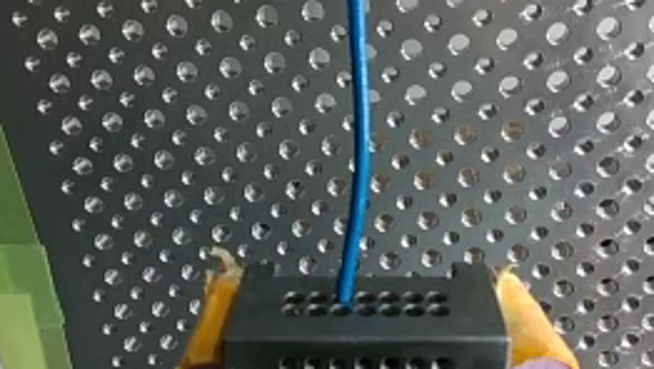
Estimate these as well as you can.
By my estimate, the perforated table near (632, 128) is 31.8 cm from the camera.
Between the perforated table near (632, 128) and point (652, 103), the distance is 1.3 cm.
The distance of point (96, 248) from point (230, 36) is about 13.1 cm.
Depth-wise, of point (96, 248) and point (390, 28), the nearer is point (390, 28).
